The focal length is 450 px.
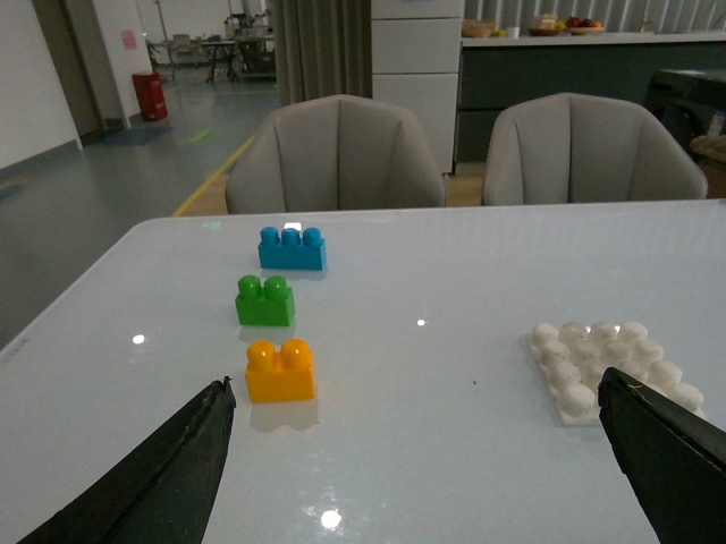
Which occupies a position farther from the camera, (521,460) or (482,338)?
(482,338)

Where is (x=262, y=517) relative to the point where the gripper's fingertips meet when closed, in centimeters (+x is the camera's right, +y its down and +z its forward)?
(-8.7, 16.4, 24.7)

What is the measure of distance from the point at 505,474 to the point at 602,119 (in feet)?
3.045

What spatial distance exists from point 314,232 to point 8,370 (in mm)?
403

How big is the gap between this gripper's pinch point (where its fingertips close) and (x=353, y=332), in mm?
444

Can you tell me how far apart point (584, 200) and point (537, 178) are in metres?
0.132

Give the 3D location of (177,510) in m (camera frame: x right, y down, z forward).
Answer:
(-0.031, 0.039, 0.076)

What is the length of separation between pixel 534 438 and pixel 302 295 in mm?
344

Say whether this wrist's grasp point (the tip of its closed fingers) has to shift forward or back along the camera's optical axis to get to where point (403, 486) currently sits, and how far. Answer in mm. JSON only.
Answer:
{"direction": "forward", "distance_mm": 266}

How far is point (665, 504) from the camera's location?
8.0 cm

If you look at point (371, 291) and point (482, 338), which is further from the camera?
point (371, 291)

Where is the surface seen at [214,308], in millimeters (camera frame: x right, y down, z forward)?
(-195, 40, 597)

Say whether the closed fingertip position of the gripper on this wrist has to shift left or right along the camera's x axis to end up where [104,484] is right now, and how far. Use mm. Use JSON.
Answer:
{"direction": "left", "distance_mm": 49}

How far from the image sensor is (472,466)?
380 mm

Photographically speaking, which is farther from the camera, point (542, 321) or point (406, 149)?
point (406, 149)

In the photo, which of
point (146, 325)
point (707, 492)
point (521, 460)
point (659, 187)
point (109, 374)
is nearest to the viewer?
point (707, 492)

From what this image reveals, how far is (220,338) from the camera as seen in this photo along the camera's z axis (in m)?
0.542

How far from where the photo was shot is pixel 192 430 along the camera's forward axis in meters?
0.081

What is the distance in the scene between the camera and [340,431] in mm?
416

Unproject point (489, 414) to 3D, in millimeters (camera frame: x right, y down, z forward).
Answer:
(120, 129, 428)

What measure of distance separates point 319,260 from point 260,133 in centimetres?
49.9

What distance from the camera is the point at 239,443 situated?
40.7 centimetres

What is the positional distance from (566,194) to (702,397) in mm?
716

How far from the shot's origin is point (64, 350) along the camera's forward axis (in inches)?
21.20

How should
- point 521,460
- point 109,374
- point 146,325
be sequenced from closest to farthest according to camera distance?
point 521,460 < point 109,374 < point 146,325

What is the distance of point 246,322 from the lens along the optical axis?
0.554 meters

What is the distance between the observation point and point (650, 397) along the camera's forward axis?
3.38 inches
